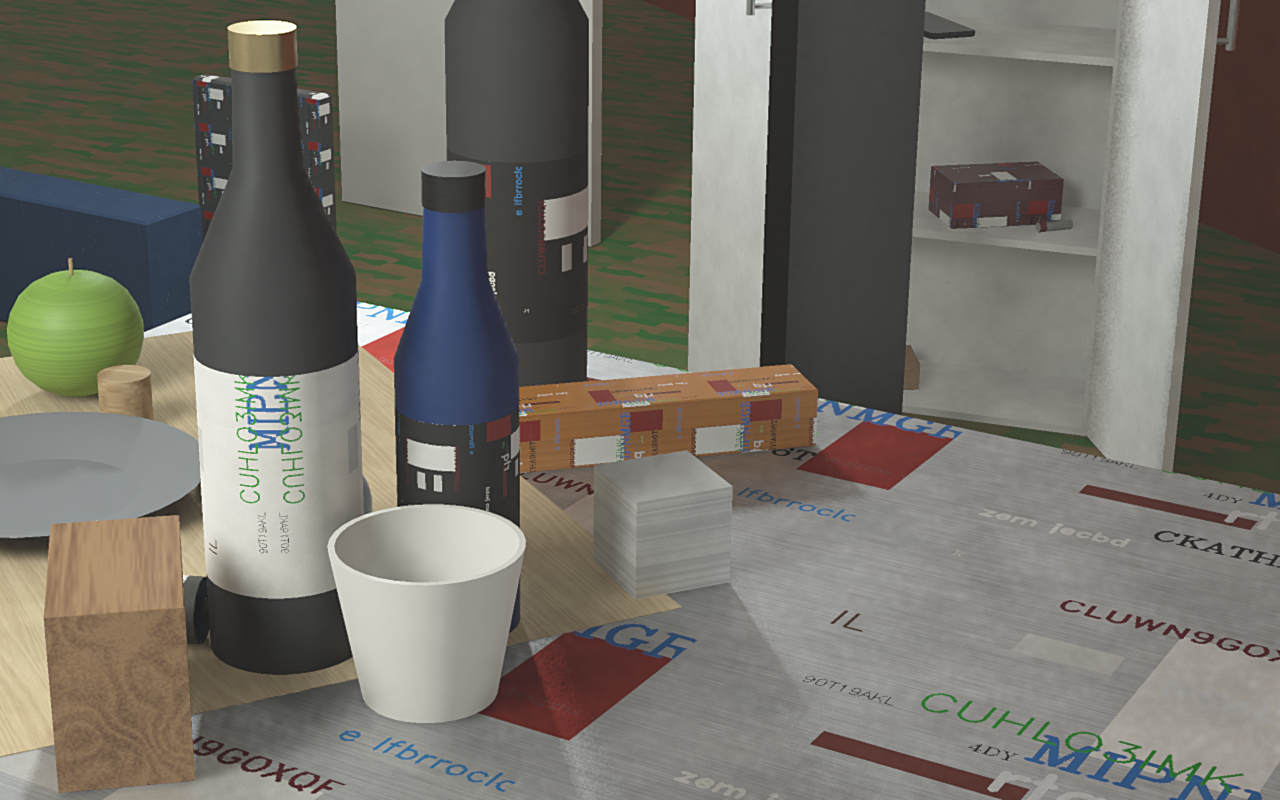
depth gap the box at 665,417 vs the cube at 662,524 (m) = 0.18
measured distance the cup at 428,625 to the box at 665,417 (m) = 0.35
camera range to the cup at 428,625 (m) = 1.01
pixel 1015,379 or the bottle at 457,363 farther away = pixel 1015,379
